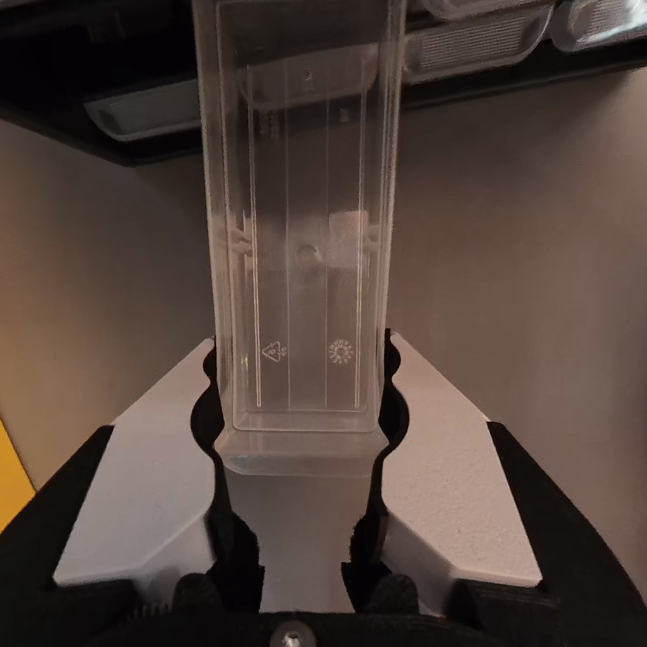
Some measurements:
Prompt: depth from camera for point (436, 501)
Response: 7.0 cm

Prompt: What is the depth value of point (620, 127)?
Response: 21.9 cm

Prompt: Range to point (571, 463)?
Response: 25.6 cm

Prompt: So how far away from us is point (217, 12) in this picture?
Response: 11.9 cm

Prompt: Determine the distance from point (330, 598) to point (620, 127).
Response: 34.4 cm

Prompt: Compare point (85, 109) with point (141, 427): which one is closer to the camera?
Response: Point (141, 427)

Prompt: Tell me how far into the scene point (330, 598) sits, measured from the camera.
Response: 27.6 cm

